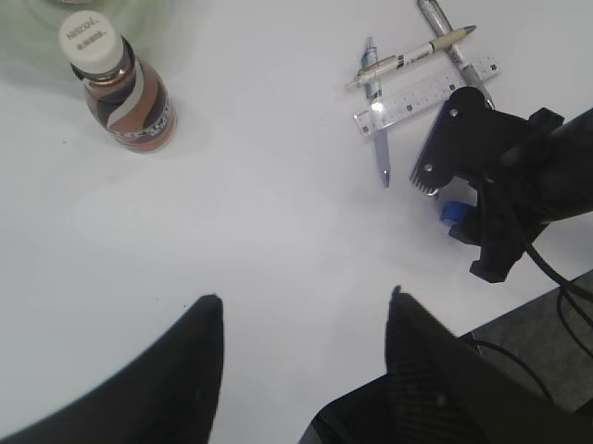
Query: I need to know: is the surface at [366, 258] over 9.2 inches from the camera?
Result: Yes
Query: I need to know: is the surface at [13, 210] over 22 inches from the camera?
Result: No
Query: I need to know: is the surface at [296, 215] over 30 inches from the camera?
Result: No
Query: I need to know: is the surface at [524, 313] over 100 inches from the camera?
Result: No
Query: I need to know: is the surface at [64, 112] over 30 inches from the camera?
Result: No
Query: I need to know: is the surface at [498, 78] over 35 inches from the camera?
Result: No
